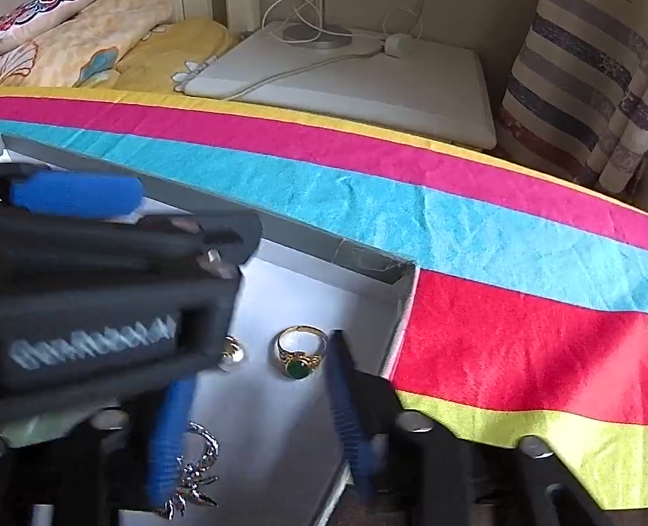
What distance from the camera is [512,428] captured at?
0.15 metres

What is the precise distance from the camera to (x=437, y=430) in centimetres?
7.9

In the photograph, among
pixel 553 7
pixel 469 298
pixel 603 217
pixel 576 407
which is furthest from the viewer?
pixel 553 7

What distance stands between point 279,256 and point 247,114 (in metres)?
0.15

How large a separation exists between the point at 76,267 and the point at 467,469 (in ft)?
0.26

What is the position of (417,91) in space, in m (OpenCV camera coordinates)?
(0.168, -0.289, 0.648)

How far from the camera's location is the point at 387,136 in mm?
282

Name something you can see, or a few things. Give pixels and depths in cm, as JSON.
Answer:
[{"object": "silver brooch", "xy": [196, 476], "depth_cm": 12.0}, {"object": "green stone", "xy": [298, 369], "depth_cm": 15.9}]

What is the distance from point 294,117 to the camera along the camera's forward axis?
29.0 cm

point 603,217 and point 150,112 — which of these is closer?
point 603,217

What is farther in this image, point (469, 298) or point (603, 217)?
point (603, 217)

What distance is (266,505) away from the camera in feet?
0.42

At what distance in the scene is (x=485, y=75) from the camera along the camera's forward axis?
86.5 cm

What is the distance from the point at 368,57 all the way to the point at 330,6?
243mm

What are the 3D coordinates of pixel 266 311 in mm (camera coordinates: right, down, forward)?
(-25, 22, 180)

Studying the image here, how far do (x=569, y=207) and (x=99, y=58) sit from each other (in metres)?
0.88

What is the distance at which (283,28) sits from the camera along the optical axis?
81.9 centimetres

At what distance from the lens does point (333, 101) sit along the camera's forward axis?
617mm
